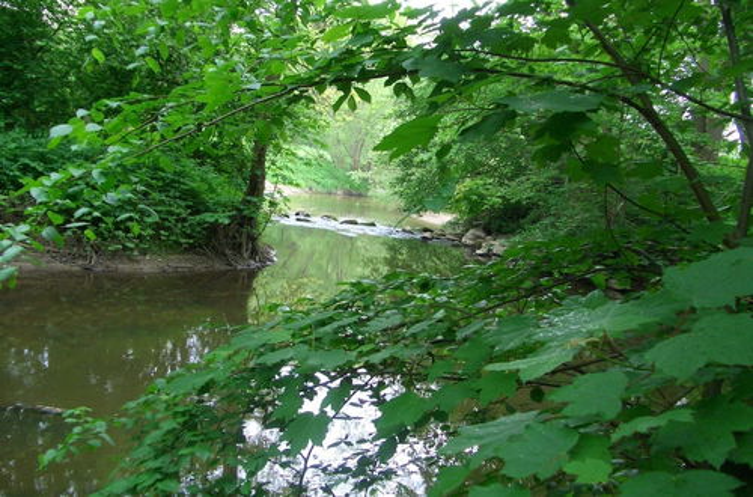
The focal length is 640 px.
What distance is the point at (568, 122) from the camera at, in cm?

381.2

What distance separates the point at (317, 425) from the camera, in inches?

157.6

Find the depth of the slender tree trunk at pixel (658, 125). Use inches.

171.8

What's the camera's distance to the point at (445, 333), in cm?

456.9

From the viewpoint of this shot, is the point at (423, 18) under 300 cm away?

Nope

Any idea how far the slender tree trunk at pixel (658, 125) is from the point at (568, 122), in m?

0.963

